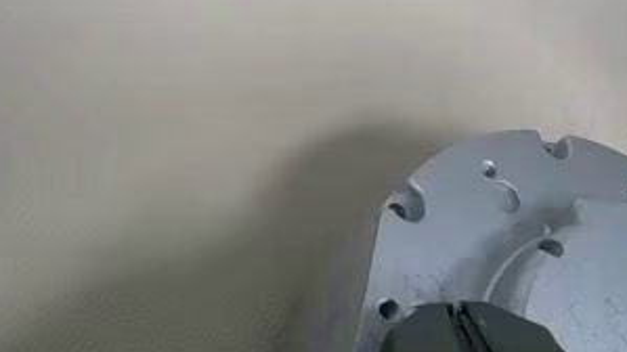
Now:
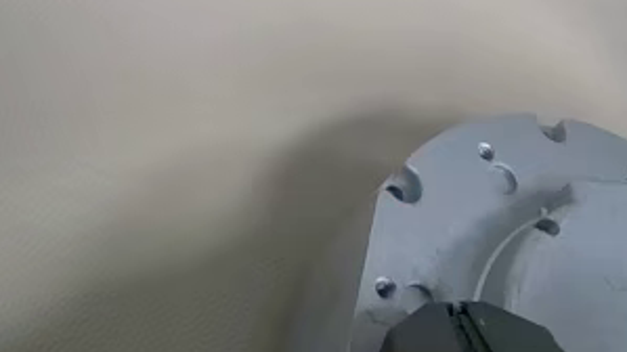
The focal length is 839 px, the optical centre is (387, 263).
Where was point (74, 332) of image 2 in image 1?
[70, 347]
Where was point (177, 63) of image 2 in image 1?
[176, 73]
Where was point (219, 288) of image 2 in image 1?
[217, 302]
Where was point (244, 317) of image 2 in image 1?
[242, 332]
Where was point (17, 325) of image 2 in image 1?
[13, 341]
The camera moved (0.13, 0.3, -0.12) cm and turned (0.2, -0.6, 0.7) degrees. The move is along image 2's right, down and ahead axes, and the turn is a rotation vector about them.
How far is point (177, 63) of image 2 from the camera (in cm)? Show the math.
In image 1: (176, 73)
Lens distortion: small
With the camera's turn undone = (176, 73) rotated by (-0.2, 0.6, -0.7) degrees = (183, 79)
Shift in y = 79 − 63 = 16 px
Pixels from centre = 79 − 263 = -184 px
Depth = (focal length × move down − pixels from centre × move ahead) ÷ shift = (839 × 0.3 − (-184) × (-0.12)) ÷ 16 = (251.7 − 22.08) ÷ 16 = 229.62 ÷ 16 = 14.4 cm
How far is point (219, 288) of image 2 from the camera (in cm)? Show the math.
In image 1: (217, 302)
Lens distortion: small
With the camera's turn undone = (217, 302) rotated by (-0.2, 0.6, -0.7) degrees = (227, 307)
Shift in y = 307 − 288 = 19 px
Pixels from centre = 307 − 263 = 44 px
Depth = (focal length × move down − pixels from centre × move ahead) ÷ shift = (839 × 0.3 − 44 × (-0.12)) ÷ 19 = (251.7 − (-5.28)) ÷ 19 = 256.98 ÷ 19 = 13.5 cm
